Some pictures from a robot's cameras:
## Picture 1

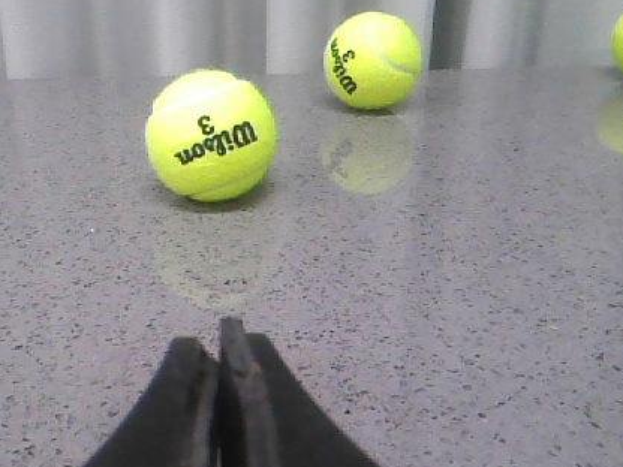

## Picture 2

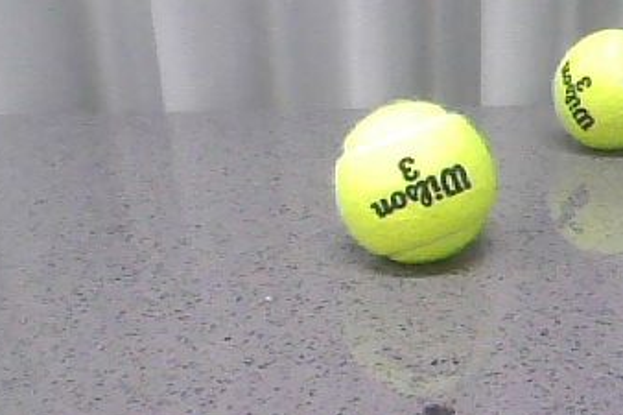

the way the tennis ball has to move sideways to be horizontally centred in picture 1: right.
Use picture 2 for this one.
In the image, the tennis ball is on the right.
